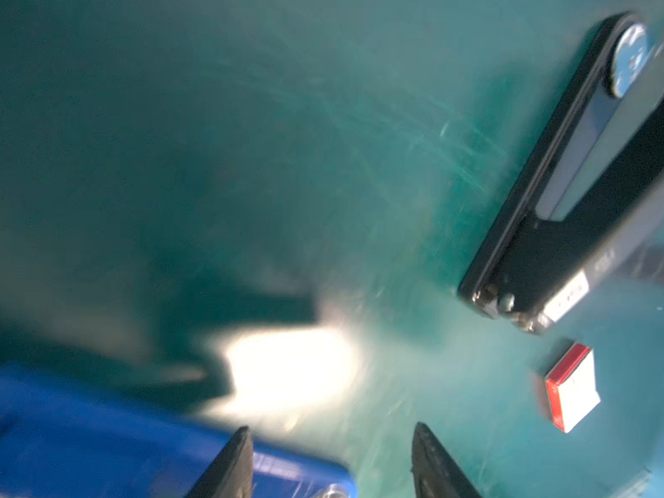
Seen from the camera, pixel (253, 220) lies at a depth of 9.4 centimeters.
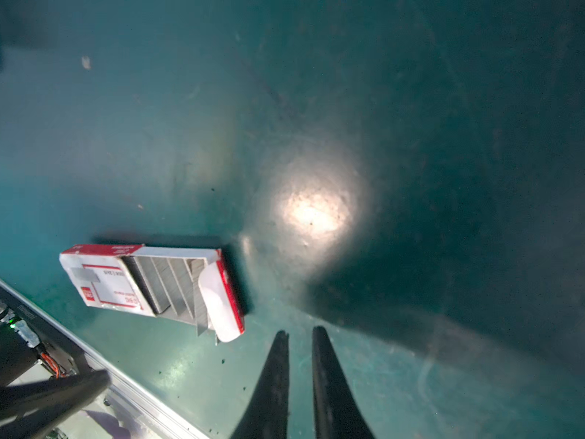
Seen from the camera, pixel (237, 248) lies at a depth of 10.9 centimeters.
